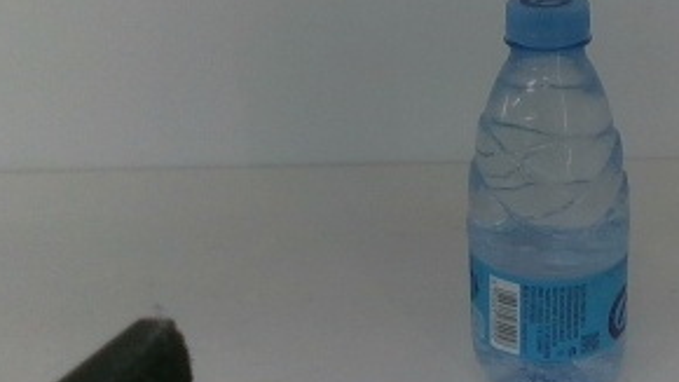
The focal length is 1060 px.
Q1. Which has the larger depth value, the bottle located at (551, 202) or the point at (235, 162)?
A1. the point at (235, 162)

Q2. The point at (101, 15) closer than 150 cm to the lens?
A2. yep

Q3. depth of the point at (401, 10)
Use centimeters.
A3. about 60.1 cm

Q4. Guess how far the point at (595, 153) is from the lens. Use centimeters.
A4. about 38.8 cm

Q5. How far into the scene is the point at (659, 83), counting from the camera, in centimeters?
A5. about 60.2 cm

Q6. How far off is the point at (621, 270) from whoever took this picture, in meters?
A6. about 0.410 m

